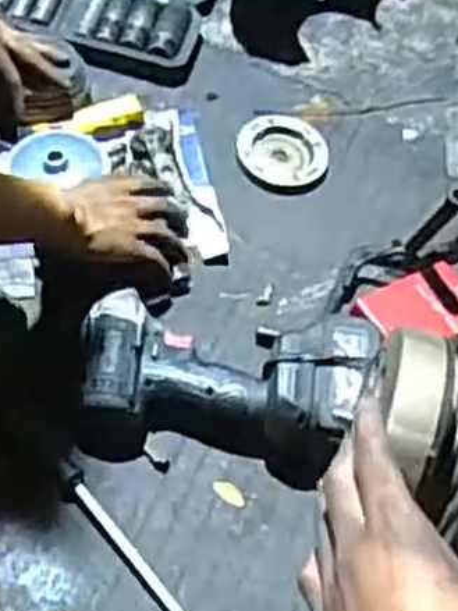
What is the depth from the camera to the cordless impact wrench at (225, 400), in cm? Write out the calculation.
Edges: (81, 354), (363, 389)
Actual size across the view ≈ 23.6 cm
Apparent size = sqrt((363 - 81)^2 + (389 - 354)^2) = 284 px
Focal length ≈ 950 px
Depth = focal length * actual size / apparent size = 950 * 23.6 / 284 = 78.9 cm
